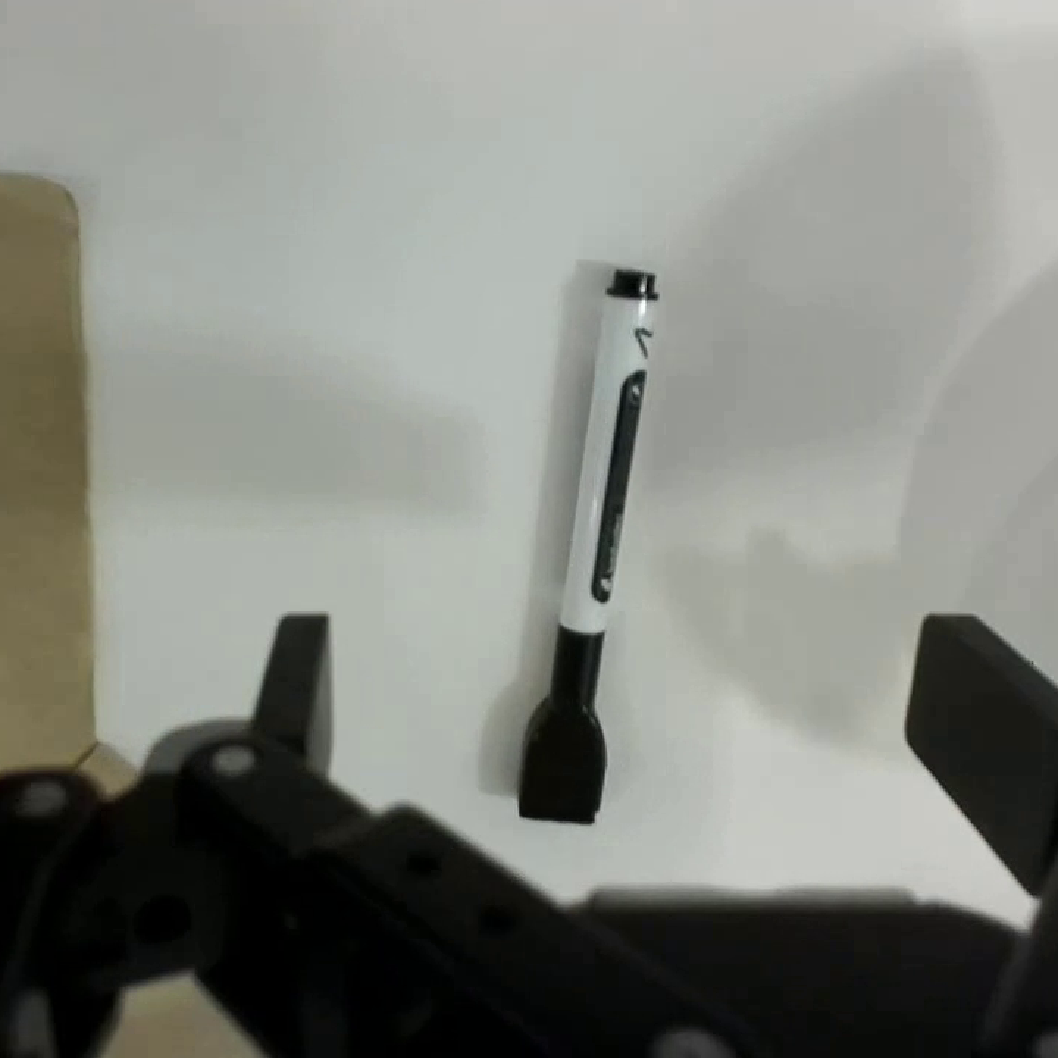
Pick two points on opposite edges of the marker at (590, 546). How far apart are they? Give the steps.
Actual span ≈ 12.0 cm
Edge pixels: (556, 821), (625, 269)
Span in the image = √((625 − 556)² + (821 − 269)²) = 556 px
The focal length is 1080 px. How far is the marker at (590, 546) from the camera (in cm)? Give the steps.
Depth = focal length × actual span / span in the image = 1080 × 12.0 / 556 = 23.3 cm
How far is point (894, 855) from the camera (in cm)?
25.0
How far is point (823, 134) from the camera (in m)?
0.20
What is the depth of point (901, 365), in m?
0.22
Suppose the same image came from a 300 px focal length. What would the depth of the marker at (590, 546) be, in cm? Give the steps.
Depth = focal length × actual span / span in the image = 300 × 12.0 / 556 = 6.5 cm
